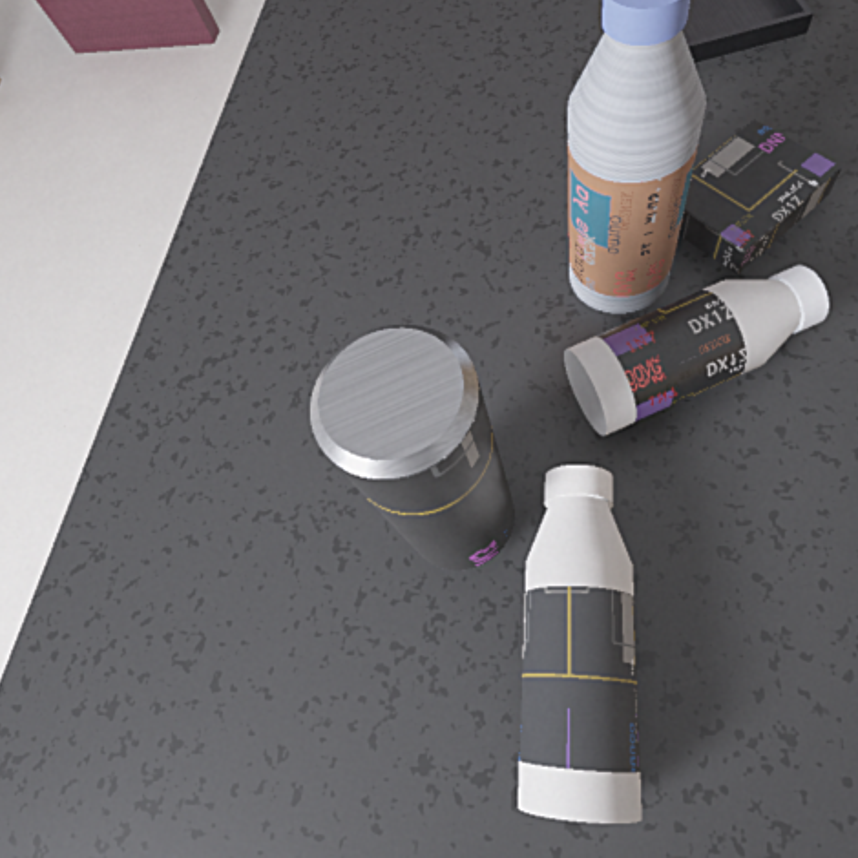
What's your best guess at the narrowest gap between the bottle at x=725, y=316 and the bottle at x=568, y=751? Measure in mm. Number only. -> 23
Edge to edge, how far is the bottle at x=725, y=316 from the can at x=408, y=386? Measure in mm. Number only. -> 52
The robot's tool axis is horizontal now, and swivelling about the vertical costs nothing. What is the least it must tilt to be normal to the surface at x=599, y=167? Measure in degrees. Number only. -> 0
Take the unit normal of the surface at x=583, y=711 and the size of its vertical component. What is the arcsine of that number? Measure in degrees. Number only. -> 87
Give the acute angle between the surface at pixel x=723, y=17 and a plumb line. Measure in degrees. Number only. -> 90
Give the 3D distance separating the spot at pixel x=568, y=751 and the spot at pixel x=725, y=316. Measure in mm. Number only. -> 193
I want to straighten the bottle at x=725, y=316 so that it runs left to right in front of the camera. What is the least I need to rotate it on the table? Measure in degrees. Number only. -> 21
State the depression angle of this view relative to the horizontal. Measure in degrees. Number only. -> 63
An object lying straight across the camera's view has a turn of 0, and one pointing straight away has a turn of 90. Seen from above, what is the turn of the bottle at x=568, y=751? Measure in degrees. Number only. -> 84
